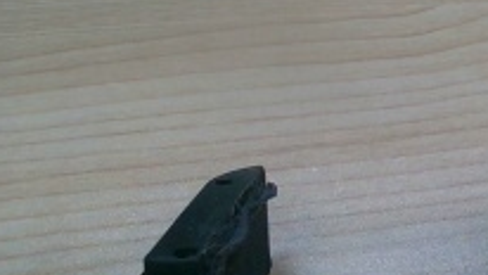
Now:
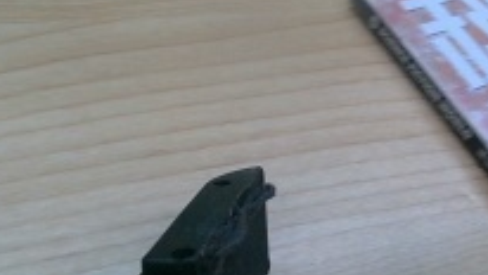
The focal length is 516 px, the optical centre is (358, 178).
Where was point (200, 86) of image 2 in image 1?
out of view
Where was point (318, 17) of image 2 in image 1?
out of view
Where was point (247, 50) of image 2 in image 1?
out of view
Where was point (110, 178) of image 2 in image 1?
out of view
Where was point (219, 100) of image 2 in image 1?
out of view
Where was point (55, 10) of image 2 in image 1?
out of view
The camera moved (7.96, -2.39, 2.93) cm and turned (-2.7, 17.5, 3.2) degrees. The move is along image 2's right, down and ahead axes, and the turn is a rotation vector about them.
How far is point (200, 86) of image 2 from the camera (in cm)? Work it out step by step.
In image 1: out of view, so can't triangulate
Depth by eye ≈ 13.9 cm
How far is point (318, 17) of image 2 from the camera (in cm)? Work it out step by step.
In image 1: out of view, so can't triangulate
Depth by eye ≈ 16.6 cm
